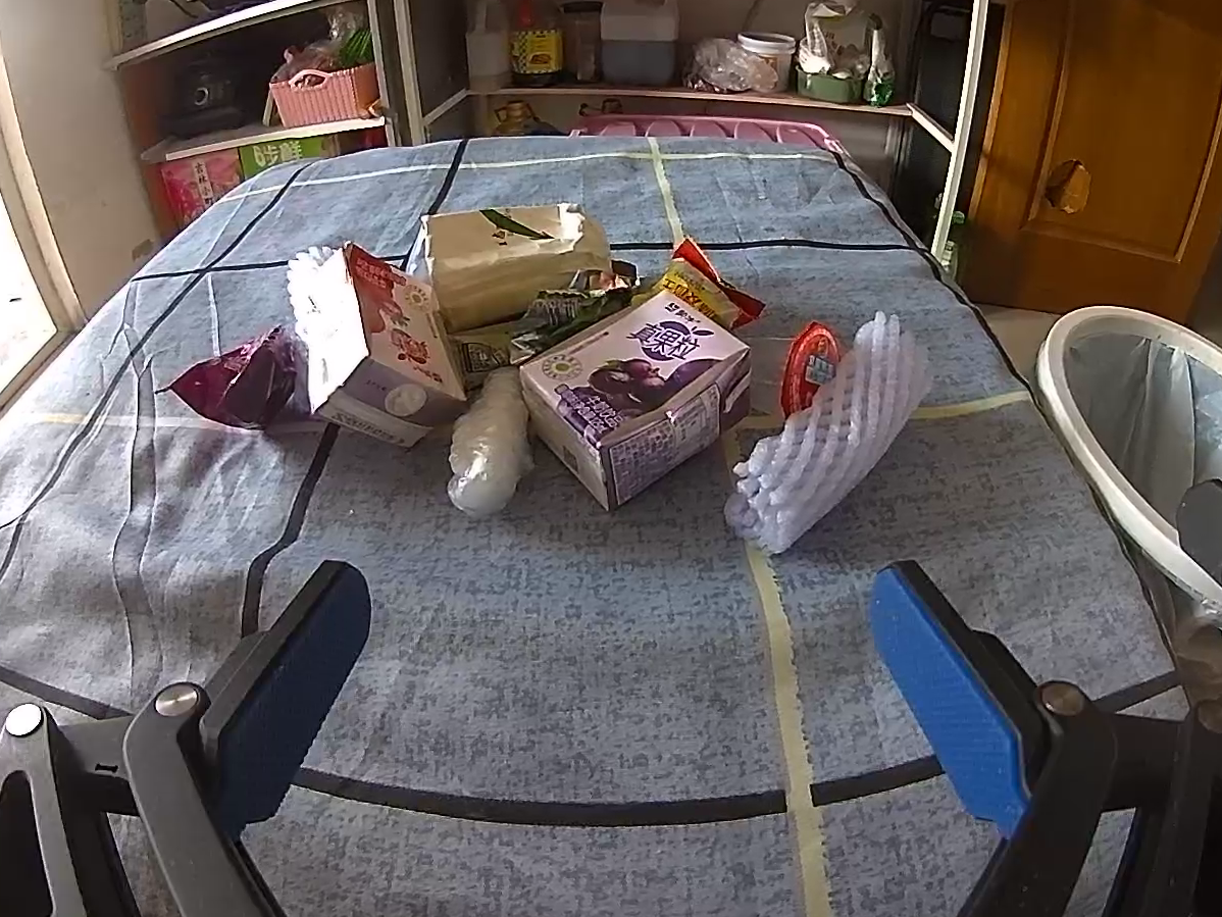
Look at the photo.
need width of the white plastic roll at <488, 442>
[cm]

2.8 cm

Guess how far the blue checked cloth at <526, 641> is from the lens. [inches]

6.9 in

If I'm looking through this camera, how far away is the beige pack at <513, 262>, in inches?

10.8 in

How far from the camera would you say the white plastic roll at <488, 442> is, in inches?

8.3 in

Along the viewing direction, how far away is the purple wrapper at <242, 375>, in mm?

223 mm

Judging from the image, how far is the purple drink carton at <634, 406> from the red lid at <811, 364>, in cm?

7.4 cm

